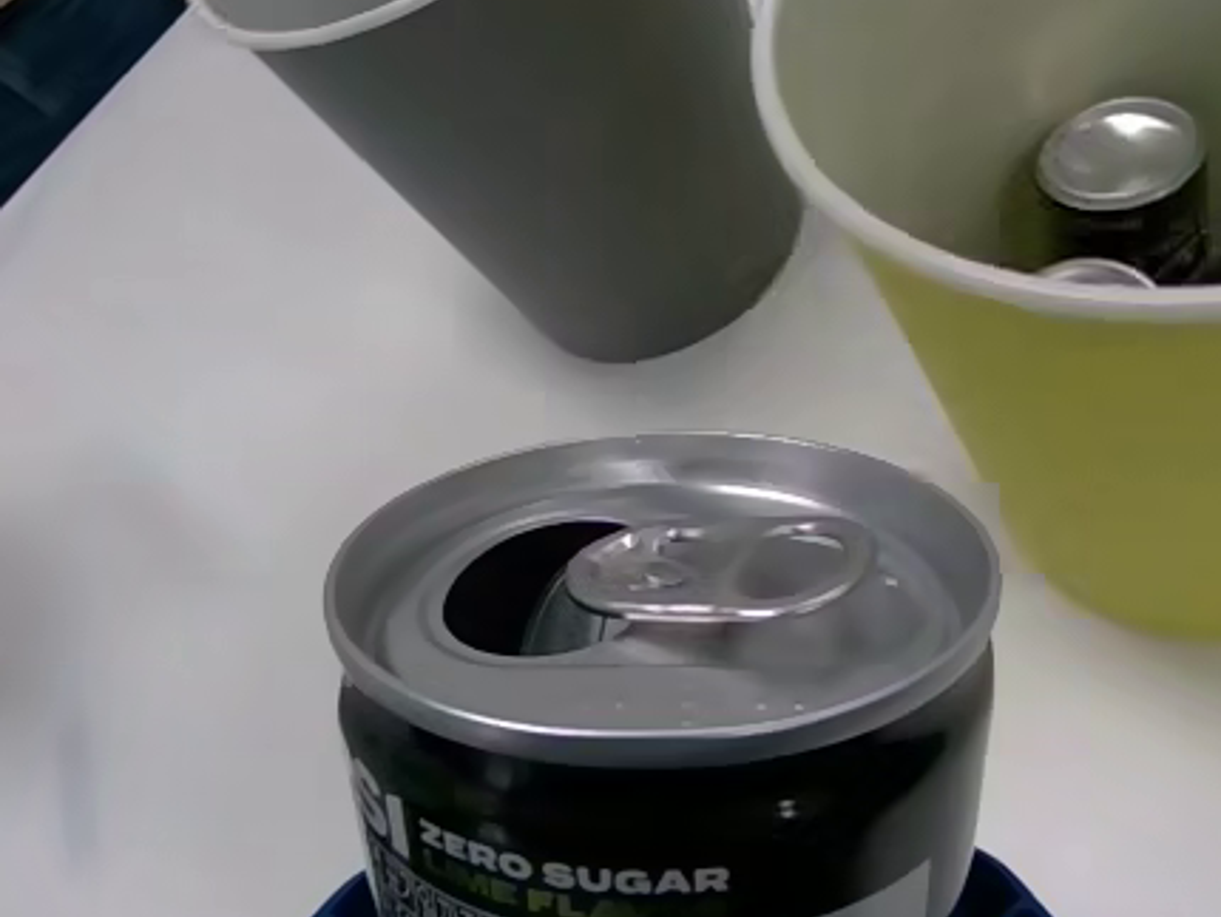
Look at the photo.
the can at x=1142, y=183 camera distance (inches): 14
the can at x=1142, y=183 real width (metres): 0.05
